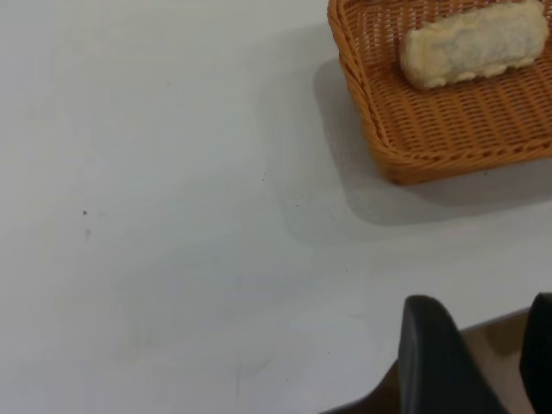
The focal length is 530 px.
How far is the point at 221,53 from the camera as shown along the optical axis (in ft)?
1.865

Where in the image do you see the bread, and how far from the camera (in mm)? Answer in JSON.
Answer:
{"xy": [474, 43], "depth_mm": 492}

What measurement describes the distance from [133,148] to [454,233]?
0.311 meters

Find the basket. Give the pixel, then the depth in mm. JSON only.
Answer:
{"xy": [432, 129], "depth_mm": 498}

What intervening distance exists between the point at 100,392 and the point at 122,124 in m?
0.254

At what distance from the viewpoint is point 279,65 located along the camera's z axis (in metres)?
0.560

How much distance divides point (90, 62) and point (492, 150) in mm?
411

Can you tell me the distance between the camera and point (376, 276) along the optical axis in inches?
17.88

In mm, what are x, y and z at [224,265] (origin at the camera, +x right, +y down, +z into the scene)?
(-50, 45, 460)

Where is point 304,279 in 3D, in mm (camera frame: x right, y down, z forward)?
(20, 57, 454)

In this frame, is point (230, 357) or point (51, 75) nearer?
point (230, 357)

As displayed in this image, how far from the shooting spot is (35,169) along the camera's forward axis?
506mm

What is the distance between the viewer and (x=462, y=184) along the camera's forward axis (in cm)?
49.3

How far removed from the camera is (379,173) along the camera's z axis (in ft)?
1.634

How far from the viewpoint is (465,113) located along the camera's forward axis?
50.6 cm

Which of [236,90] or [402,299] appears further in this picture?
[236,90]

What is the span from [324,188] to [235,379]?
188mm

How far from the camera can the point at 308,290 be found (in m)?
0.449
